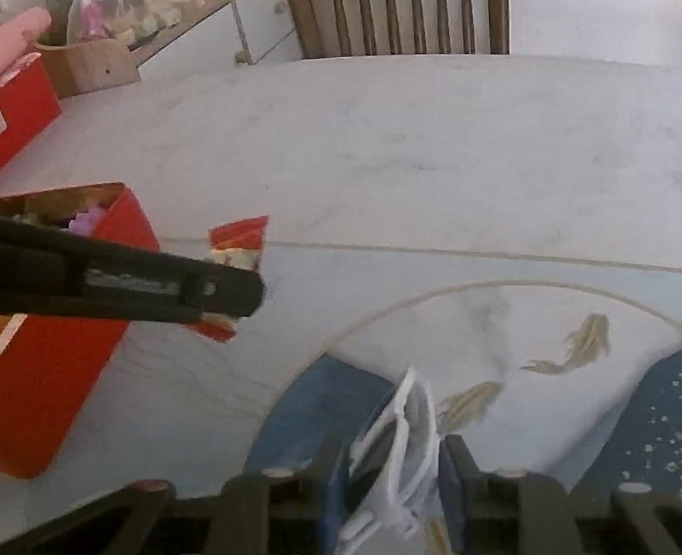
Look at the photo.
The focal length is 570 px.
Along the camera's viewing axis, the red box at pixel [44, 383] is twenty-eight centimetres out.
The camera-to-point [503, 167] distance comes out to thirty-nine centimetres.
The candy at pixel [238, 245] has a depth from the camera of twenty-four centimetres.
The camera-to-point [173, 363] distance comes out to thirty-one centimetres.
